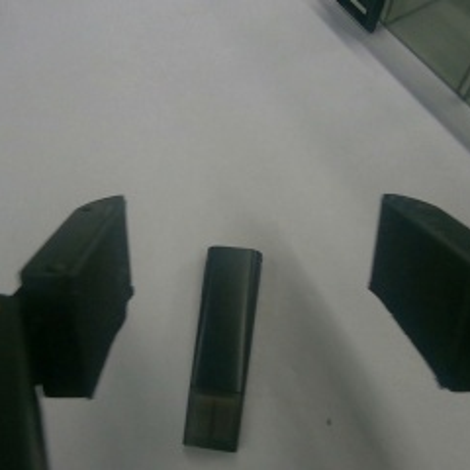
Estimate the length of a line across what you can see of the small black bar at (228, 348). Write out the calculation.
Physical size ≈ 1.6 cm
Edges: (197, 344), (249, 351)
Apparent size = √((249 - 197)² + (351 - 344)²) = 52 px
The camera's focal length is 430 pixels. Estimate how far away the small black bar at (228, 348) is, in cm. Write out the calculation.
Distance from the camera = focal length · physical size / apparent size = 430 · 1.6 / 52 = 13.2 cm
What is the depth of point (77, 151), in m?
0.171
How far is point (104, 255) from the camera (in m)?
0.083
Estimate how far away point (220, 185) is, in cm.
16.0
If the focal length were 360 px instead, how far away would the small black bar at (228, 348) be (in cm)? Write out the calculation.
Distance from the camera = focal length · physical size / apparent size = 360 · 1.6 / 52 = 11.1 cm
